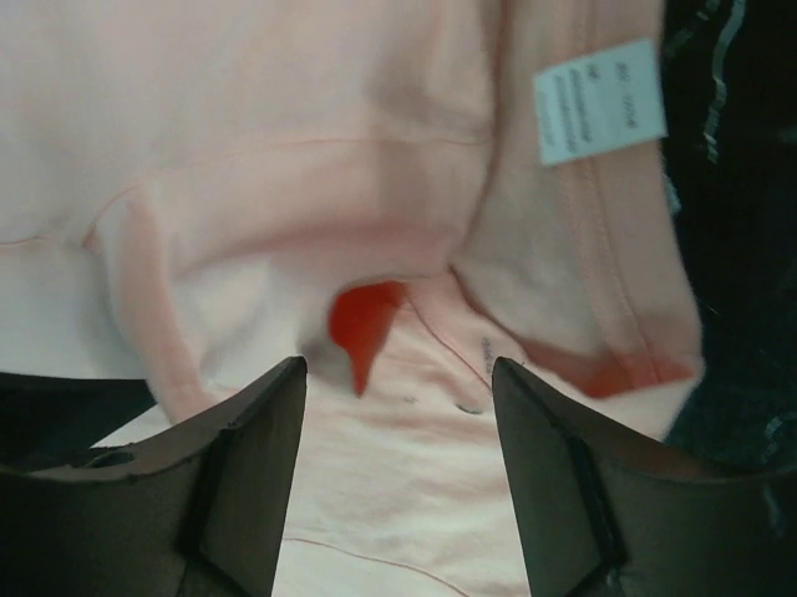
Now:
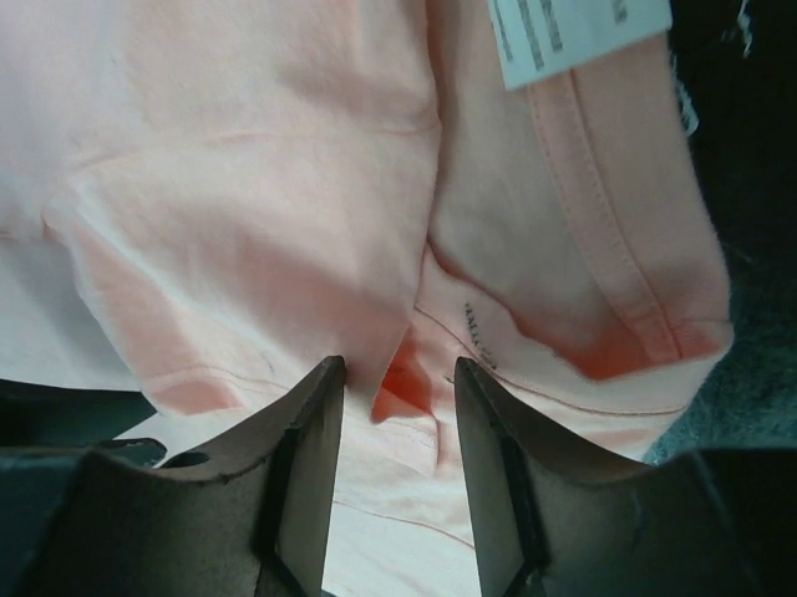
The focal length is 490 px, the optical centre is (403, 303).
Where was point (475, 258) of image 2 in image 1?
[498, 297]
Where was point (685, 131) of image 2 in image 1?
[671, 211]
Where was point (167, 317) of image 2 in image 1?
[192, 339]
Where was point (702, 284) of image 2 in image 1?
[681, 327]
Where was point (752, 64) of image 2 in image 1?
[714, 172]
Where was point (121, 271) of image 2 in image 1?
[159, 291]
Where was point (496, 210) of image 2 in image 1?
[521, 259]
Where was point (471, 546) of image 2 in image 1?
[454, 588]
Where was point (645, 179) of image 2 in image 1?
[640, 242]
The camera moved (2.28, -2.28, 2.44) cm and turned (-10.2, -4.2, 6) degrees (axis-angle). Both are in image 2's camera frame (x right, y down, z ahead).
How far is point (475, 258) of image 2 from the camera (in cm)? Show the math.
Match in image 1: (498, 297)
Lens distortion: small
Without the rotation = (498, 297) rotated by (10.2, 4.2, -6) degrees = (532, 196)
Parallax in y = 196 − 258 = -62 px
Pixels from centre = 196 − 303 = -107 px
Depth = (focal length × move down − pixels from centre × move ahead) / parallax = (490 × (-2.28) − (-107) × 2.44) / (-62) = (-1117.2 − (-261.08)) / (-62) = -856.12 / (-62) = 13.8 cm
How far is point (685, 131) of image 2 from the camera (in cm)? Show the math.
Match in image 1: (671, 211)
Lens distortion: small
Without the rotation = (671, 211) rotated by (10.2, 4.2, -6) degrees = (720, 77)
Parallax in y = 77 − 131 = -54 px
Pixels from centre = 77 − 303 = -226 px
Depth = (focal length × move down − pixels from centre × move ahead) / parallax = (490 × (-2.28) − (-226) × 2.44) / (-54) = (-1117.2 − (-551.44)) / (-54) = -565.76 / (-54) = 10.5 cm
